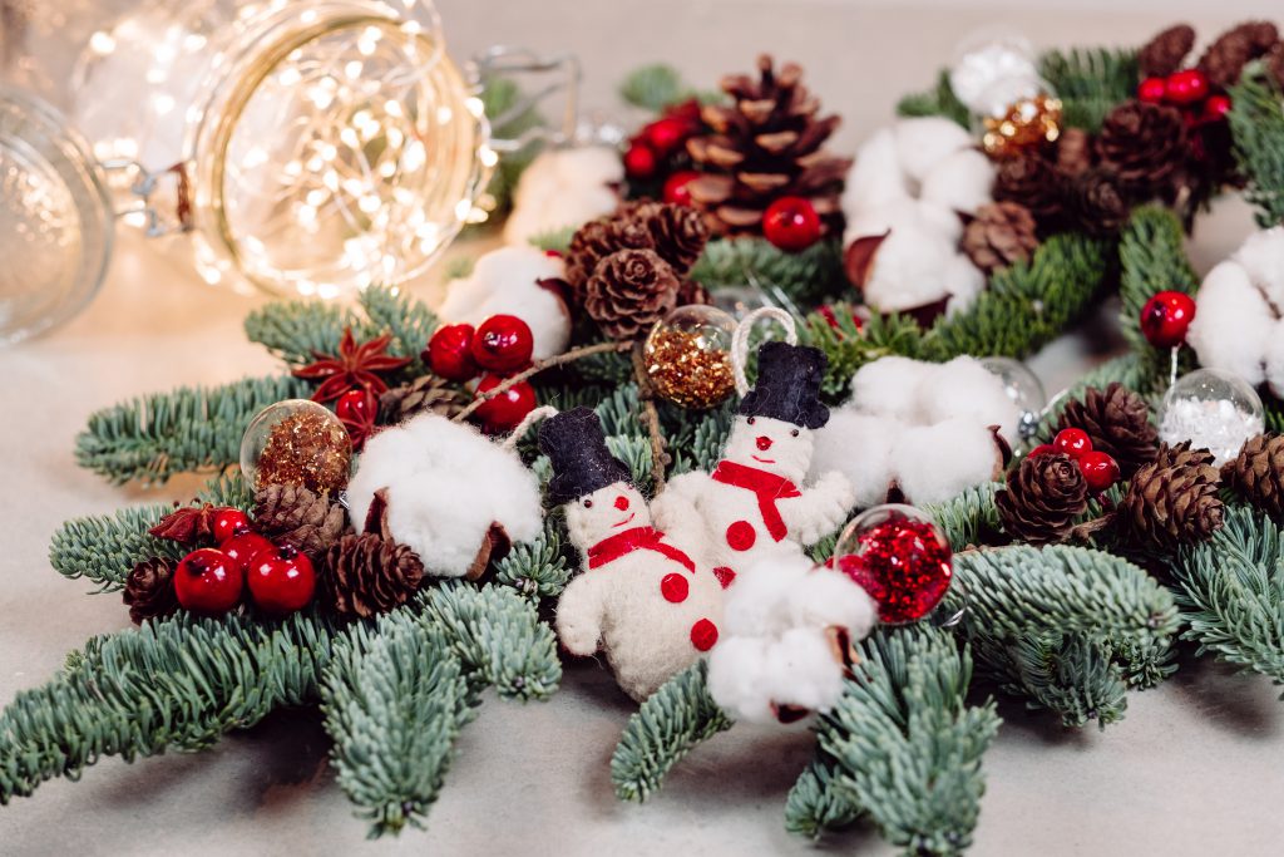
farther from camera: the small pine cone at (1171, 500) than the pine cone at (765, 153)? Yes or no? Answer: No
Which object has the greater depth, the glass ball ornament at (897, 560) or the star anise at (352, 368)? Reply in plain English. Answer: It's the star anise.
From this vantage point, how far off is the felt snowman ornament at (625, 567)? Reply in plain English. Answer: The felt snowman ornament at (625, 567) sits about 24.9 inches away.
